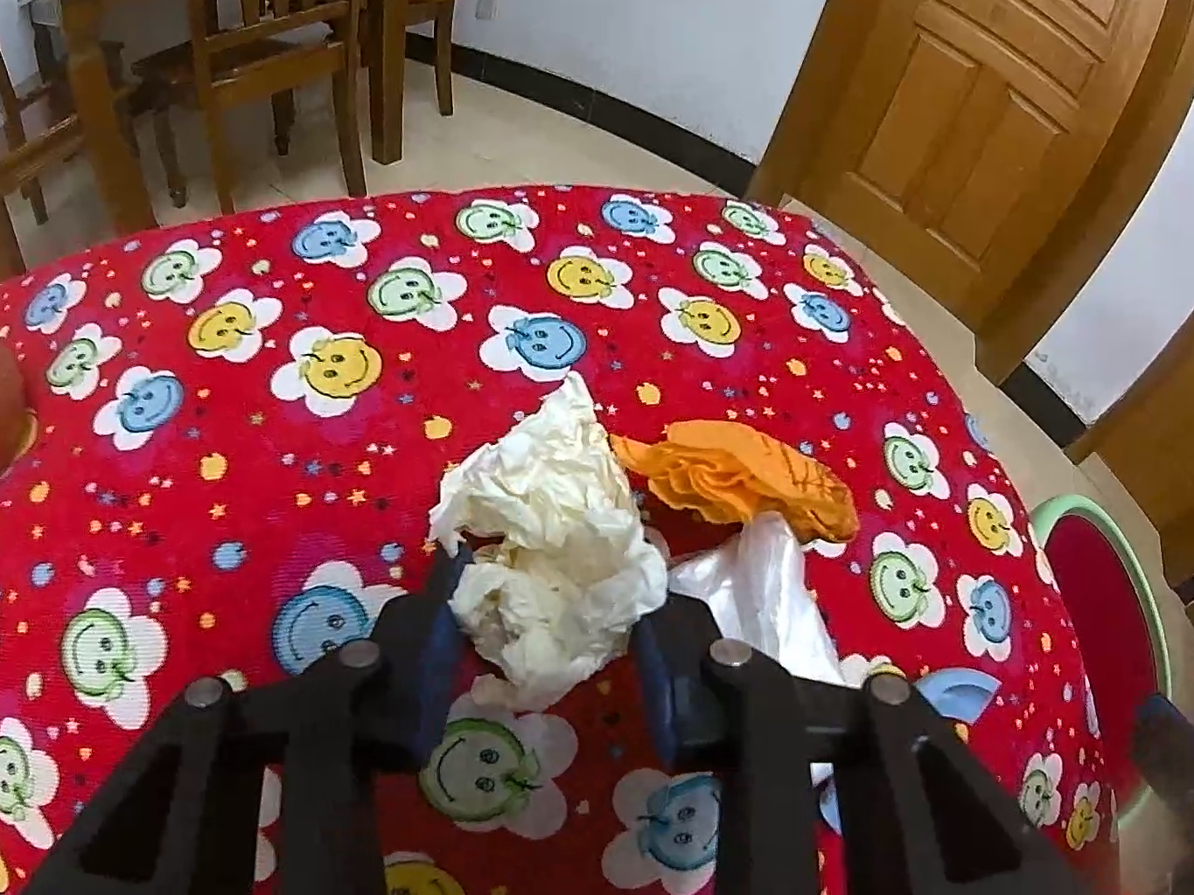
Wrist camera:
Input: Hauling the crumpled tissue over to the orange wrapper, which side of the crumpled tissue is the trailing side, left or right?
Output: left
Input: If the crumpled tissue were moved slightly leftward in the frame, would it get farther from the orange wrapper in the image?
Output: yes
